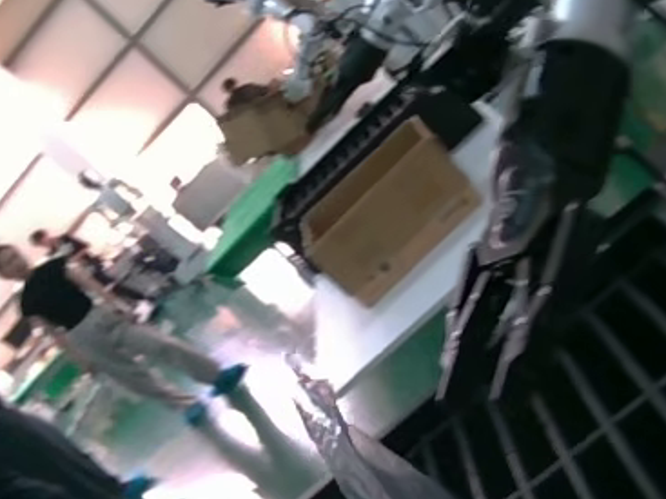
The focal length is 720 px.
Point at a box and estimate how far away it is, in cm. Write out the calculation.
Position in the image: (403, 200)
Opposite edges: (323, 273), (448, 157)
Size in the image = √((448 - 323)² + (273 - 157)²) = 171 px
True size ≈ 30.4 cm
Distance = focal length × true size / size in the image = 720 × 30.4 / 171 = 128.0 cm
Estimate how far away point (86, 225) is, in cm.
678.2
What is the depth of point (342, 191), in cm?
143.1
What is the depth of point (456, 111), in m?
1.601
